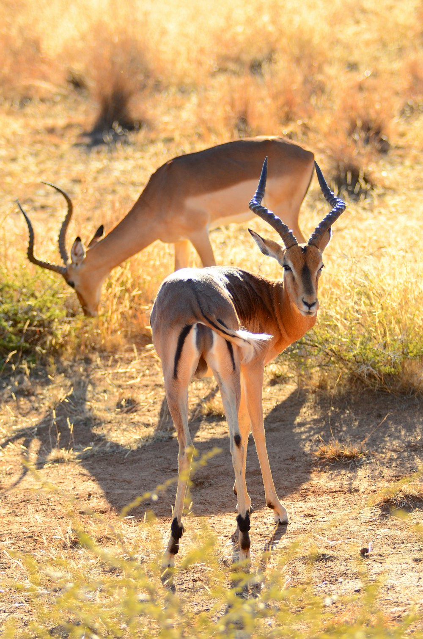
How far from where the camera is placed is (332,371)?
12312 mm

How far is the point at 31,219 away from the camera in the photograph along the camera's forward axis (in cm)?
2103

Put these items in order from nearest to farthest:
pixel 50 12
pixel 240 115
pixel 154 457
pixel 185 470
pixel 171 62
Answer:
pixel 185 470 → pixel 154 457 → pixel 240 115 → pixel 171 62 → pixel 50 12

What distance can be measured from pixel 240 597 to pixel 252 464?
137 inches

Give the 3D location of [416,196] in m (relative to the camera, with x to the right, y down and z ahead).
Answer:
(2.86, -1.70, 20.47)

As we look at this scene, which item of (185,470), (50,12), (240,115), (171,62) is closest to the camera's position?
(185,470)

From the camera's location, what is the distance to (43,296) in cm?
1572

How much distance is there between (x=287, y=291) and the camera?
31.4ft

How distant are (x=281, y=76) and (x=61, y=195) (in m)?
7.26

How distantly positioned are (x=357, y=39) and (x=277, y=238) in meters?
15.9

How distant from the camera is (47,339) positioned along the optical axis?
597 inches

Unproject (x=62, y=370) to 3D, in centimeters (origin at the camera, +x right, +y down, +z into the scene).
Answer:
(-151, 51, 1485)

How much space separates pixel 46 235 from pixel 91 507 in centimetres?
871

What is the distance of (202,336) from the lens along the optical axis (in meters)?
7.72

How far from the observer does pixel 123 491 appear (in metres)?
10.3

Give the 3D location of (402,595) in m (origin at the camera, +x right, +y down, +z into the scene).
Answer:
(0.91, 1.32, 7.05)

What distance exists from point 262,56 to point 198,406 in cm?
2071

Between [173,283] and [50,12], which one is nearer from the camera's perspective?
[173,283]

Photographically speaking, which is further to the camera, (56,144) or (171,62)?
(171,62)

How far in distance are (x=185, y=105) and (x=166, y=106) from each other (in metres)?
0.38

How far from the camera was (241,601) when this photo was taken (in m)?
6.98

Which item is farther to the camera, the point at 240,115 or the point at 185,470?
the point at 240,115

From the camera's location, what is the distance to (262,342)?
796 centimetres
